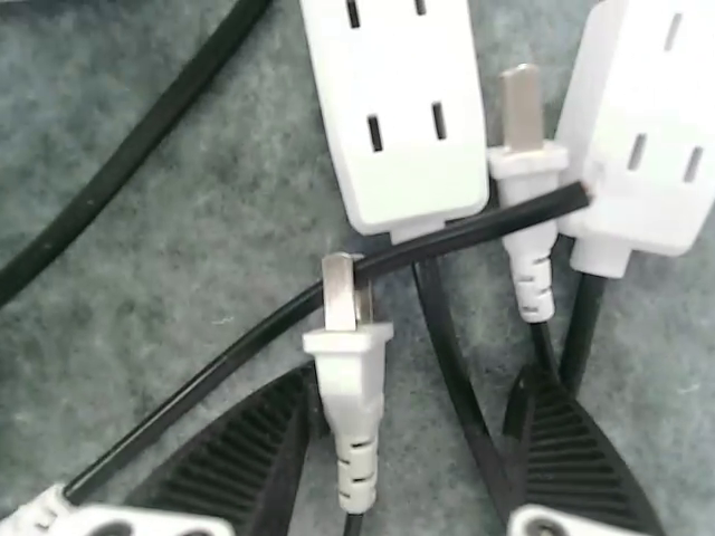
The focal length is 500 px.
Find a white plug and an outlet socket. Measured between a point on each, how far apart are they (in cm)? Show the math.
White plug: pixel (350, 357), depth ≈ 10.6 cm
Outlet socket: pixel (391, 111), depth ≈ 9.3 cm
Difference across the image ≈ 4.9 cm
Depth difference = 10.6 - 9.3 = 1.3 cm
Straight-line distance = sqrt(difference across the image^2 + depth difference^2) = sqrt(4.9^2 + 1.3^2) = 5.1 cm
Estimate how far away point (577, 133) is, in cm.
10.3
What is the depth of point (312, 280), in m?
0.118
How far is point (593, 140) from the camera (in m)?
0.097
